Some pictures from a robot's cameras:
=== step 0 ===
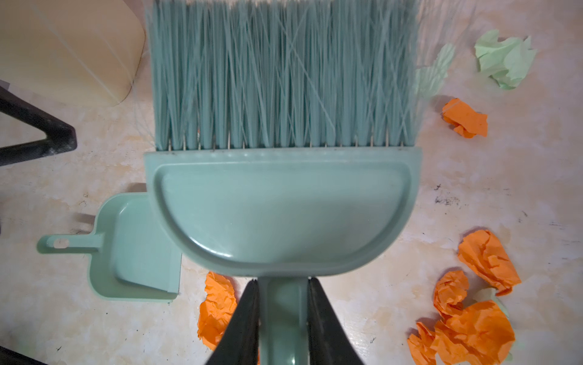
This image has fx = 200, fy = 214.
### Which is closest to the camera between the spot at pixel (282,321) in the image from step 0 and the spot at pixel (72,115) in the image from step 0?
The spot at pixel (282,321) in the image from step 0.

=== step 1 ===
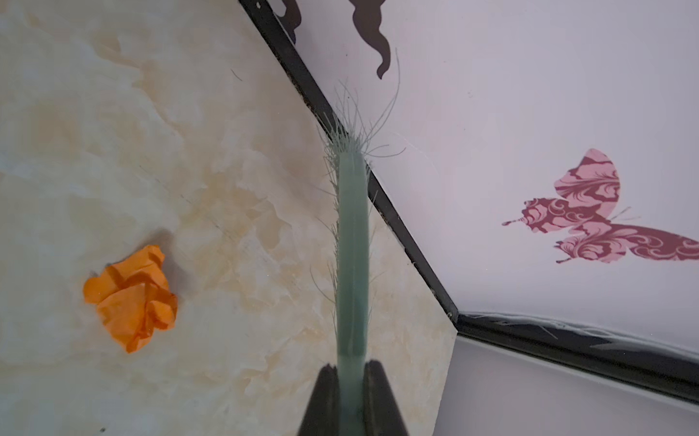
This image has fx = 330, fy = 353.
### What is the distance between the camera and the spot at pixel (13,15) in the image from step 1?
Approx. 14 cm.

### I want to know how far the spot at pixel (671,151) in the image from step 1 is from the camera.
Approx. 25 cm.

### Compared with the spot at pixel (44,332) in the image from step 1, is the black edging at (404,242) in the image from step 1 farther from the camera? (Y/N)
Y.

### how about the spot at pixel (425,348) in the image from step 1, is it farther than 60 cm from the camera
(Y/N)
N.

